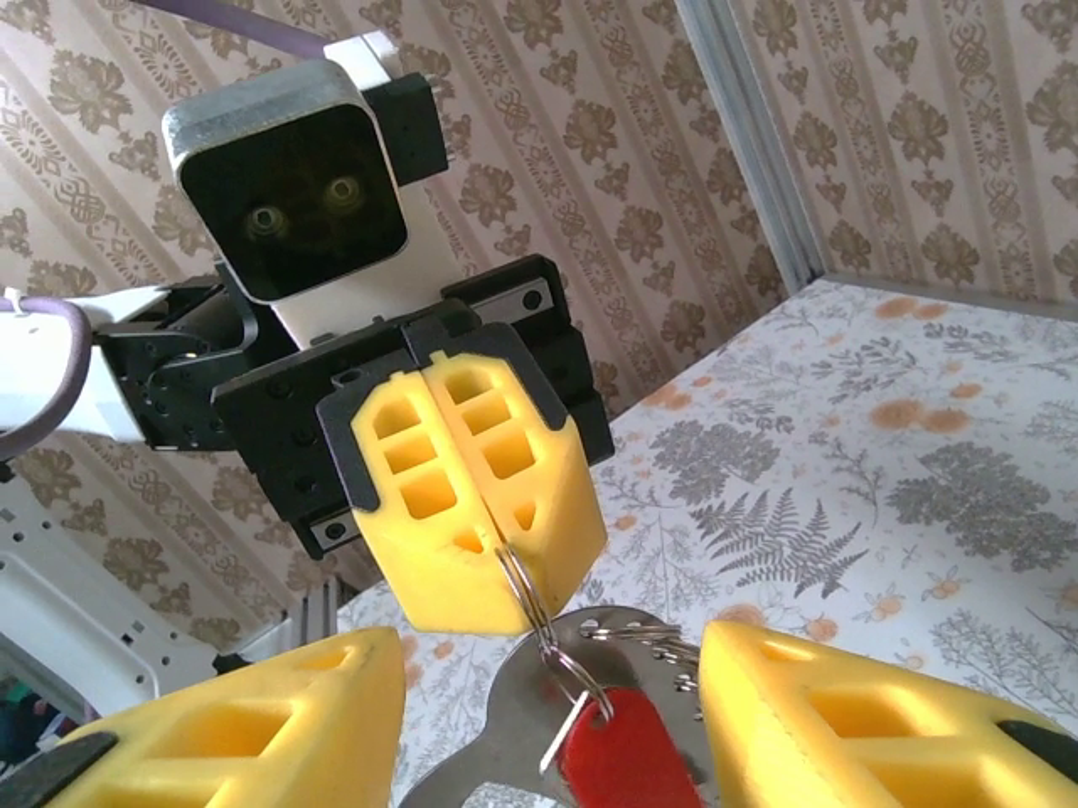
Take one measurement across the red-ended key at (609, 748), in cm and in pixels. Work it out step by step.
Real span ≈ 2.2 cm
Edge pixels: (561, 748), (676, 748)
Span in the image = 676 - 561 = 115 px
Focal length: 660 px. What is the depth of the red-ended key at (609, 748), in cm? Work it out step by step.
Depth = focal length × real span / span in the image = 660 × 2.2 / 115 = 12.6 cm
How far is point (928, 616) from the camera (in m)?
0.40
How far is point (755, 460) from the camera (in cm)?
59.7
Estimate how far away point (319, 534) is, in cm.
19.9
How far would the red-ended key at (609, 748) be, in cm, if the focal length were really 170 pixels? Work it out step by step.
Depth = focal length × real span / span in the image = 170 × 2.2 / 115 = 3.3 cm
